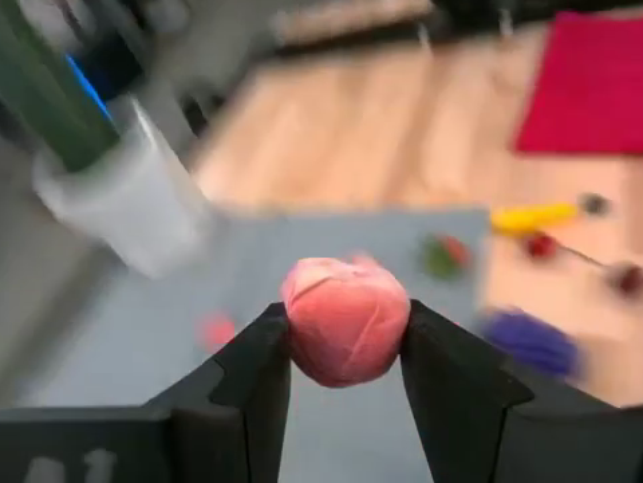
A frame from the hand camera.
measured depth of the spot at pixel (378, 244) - 42 cm
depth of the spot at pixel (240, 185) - 56 cm
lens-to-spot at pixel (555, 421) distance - 5 cm
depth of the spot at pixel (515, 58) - 54 cm
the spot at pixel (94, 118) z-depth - 42 cm
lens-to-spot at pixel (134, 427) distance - 3 cm
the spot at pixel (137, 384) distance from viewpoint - 40 cm
